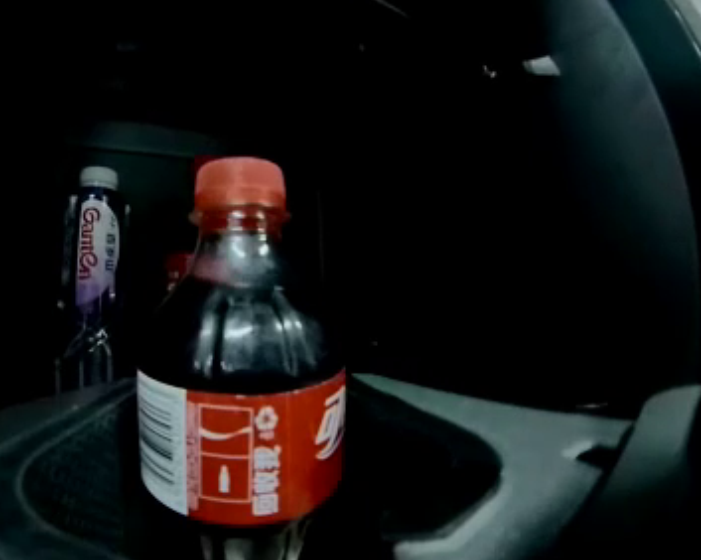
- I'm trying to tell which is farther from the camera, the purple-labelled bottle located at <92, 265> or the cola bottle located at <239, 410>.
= purple-labelled bottle
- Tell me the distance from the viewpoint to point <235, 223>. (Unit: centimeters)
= 7.9
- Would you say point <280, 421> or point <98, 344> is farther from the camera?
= point <98, 344>
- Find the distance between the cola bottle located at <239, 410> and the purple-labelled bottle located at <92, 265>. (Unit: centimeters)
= 18.7
